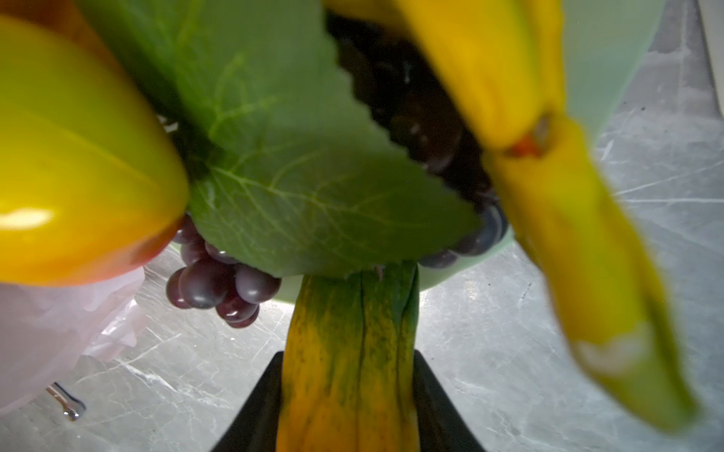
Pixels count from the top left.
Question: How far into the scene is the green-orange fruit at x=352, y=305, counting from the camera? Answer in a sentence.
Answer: That's 77 millimetres.

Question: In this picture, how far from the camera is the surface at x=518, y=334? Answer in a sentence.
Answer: I'd say 187 millimetres.

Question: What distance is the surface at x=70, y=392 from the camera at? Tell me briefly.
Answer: 250 millimetres from the camera.

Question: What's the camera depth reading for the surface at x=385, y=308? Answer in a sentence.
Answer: The surface at x=385, y=308 sits about 78 millimetres away.

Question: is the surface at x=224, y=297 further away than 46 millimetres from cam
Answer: Yep

